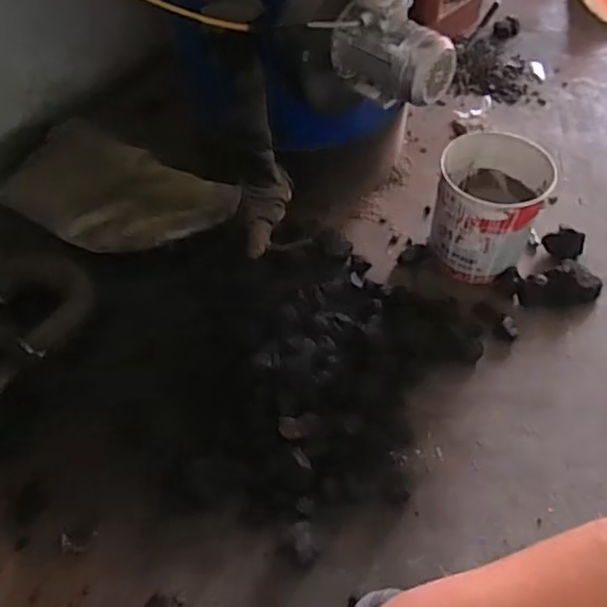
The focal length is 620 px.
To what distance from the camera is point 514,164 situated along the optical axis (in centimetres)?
177.0

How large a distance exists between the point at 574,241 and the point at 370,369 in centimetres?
76.1

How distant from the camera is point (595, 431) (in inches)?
62.31

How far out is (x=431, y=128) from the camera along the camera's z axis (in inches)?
90.50

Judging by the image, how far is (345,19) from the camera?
4.008 feet

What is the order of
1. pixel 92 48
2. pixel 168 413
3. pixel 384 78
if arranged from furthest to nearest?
1. pixel 92 48
2. pixel 168 413
3. pixel 384 78

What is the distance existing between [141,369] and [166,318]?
152 mm

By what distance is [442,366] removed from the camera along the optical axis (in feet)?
5.442

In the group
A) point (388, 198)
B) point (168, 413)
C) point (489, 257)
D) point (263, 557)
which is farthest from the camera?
point (388, 198)

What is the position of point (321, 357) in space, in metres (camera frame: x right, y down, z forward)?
(0.046, 0.141, 1.608)

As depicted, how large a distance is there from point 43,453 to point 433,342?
3.382 ft

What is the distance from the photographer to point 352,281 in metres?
1.809

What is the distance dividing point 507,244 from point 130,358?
3.504 feet

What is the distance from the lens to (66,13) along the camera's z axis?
2140 millimetres

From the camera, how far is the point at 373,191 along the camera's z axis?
2069mm

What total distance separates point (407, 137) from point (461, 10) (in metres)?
0.729

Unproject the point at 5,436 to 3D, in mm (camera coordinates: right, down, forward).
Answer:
(-708, 317, 1470)

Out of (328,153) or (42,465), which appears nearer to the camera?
(42,465)

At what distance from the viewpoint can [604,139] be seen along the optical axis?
231.1cm

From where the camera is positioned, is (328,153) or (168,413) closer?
(168,413)

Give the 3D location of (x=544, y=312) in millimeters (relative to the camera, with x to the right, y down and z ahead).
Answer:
(689, 26, 1768)

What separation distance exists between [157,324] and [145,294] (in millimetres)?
90
